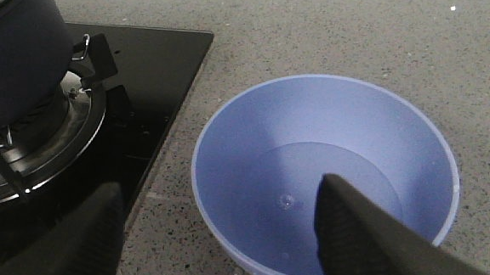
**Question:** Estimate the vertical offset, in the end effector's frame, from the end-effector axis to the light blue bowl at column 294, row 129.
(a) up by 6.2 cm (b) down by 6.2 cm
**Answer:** (b)

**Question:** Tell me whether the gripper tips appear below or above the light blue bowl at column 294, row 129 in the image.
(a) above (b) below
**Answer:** (b)

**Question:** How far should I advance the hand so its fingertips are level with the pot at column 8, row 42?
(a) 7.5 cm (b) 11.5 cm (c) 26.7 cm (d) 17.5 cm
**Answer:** (d)

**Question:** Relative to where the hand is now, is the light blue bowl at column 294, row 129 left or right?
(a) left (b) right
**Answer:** (b)

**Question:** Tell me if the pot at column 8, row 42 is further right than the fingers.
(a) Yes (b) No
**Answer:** (b)

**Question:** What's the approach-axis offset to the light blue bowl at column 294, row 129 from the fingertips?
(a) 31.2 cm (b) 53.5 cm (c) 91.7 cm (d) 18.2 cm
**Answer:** (d)

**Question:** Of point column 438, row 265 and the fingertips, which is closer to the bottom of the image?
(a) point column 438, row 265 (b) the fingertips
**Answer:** (a)

